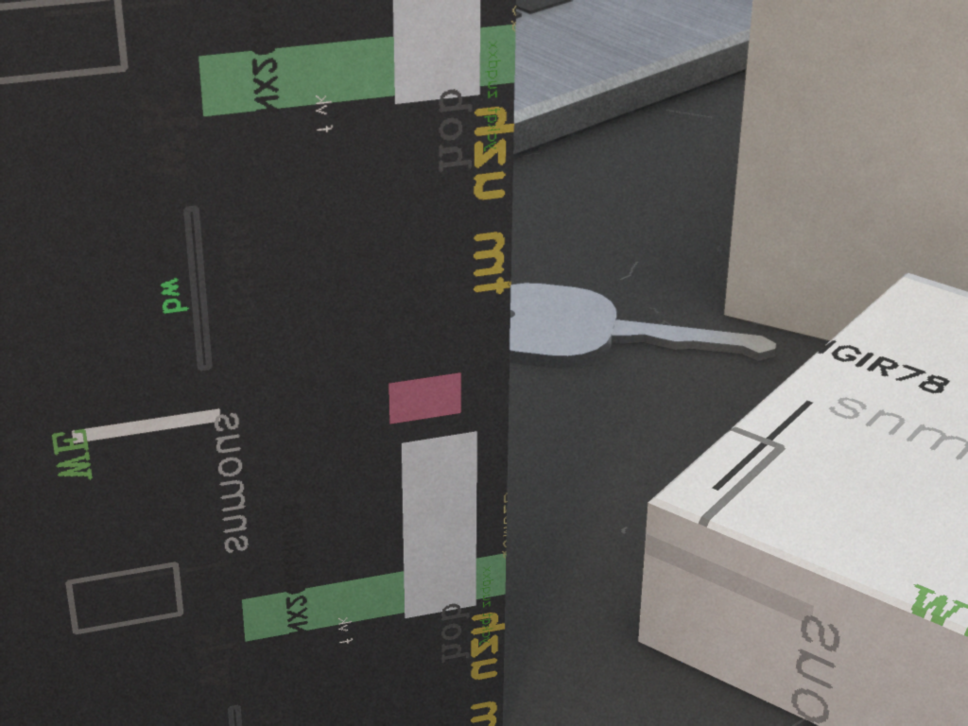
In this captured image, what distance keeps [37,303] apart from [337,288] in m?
0.036

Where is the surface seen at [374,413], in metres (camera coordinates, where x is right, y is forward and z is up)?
(-0.014, 0.230, -0.006)

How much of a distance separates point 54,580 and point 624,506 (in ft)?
0.388

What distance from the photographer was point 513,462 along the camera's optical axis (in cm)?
32.8

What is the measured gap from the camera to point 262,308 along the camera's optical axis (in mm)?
218

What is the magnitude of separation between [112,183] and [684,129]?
26.8 cm

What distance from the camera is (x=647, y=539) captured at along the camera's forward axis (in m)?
0.274

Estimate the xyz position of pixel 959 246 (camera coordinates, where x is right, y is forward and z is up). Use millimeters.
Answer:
(90, 342, 22)

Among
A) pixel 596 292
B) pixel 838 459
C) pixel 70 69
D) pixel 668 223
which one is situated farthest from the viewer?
pixel 668 223

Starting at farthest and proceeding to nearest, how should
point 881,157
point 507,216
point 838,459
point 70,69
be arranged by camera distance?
point 881,157 > point 838,459 > point 507,216 > point 70,69

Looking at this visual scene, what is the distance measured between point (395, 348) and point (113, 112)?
0.156 feet

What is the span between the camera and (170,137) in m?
0.203

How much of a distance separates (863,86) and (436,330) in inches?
5.55

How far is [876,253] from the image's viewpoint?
35.0cm

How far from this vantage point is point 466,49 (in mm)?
208

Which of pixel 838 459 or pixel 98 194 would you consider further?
pixel 838 459

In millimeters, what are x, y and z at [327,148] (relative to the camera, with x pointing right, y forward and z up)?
(-18, 209, 25)

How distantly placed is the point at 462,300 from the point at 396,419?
0.061 feet

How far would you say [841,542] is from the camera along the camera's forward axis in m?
0.262

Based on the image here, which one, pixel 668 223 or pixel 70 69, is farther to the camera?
pixel 668 223

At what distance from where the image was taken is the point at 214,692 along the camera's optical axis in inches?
9.70

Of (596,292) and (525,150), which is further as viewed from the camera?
(525,150)

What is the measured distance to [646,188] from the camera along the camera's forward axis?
1.392ft
